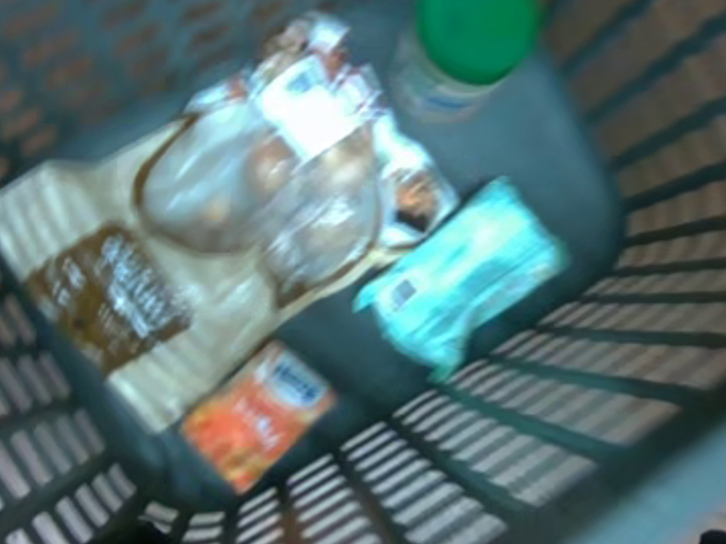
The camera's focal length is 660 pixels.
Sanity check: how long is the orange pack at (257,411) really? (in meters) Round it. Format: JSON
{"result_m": 0.07}
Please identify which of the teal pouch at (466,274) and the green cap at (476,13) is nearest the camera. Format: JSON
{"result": "green cap"}
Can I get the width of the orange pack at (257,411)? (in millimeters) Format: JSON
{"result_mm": 51}
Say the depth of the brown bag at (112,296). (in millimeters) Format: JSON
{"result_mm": 356}
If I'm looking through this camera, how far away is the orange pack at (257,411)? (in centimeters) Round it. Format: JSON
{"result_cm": 37}
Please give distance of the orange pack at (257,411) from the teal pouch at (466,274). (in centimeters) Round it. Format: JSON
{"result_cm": 15}
